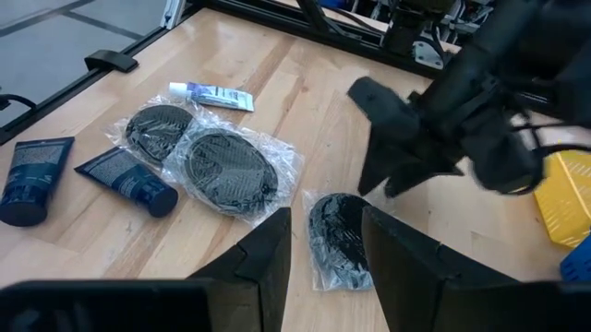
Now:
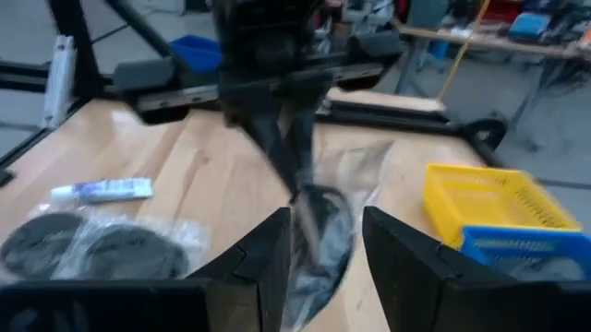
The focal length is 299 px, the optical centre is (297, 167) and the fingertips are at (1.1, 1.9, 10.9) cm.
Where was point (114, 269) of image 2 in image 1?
[216, 168]
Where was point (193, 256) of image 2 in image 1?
[285, 177]
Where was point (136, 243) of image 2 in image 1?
[236, 150]
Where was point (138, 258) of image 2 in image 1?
[237, 164]
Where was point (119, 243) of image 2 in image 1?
[223, 146]
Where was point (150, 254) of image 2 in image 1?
[248, 163]
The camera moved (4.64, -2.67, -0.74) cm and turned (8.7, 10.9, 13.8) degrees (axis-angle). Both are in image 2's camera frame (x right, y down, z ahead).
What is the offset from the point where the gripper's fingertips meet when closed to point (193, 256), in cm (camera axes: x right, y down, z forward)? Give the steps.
In image 1: (285, 177)
Lens distortion: small
Corrected for the turn = (285, 177) rotated by (-8.7, -10.9, -13.8) degrees = (235, 233)
Shift in x = 235 - 193 = 42 px
Pixels from centre = 235 - 297 = -62 px
Depth = (focal length * move right - pixels from centre * move ahead) / shift = (299 * 4.64 - (-62) * (-0.74)) / 42 = (1387.36 - 45.88) / 42 = 1341.48 / 42 = 31.9 cm
Right of the camera = (x - centre x) * depth / focal length = (193 - 297) * 31.9 / 299 = -11.1 cm
Down from the camera = (y - centre y) * depth / focal length = (256 - 167) * 31.9 / 299 = 9.5 cm
From the fingertips = (right, down, depth) - fingertips = (-11.1, 9.5, 31.9) - (1.1, 1.9, 10.9) = (-12.2, 7.6, 21.0) cm
Is that point where the fingertips would close? no
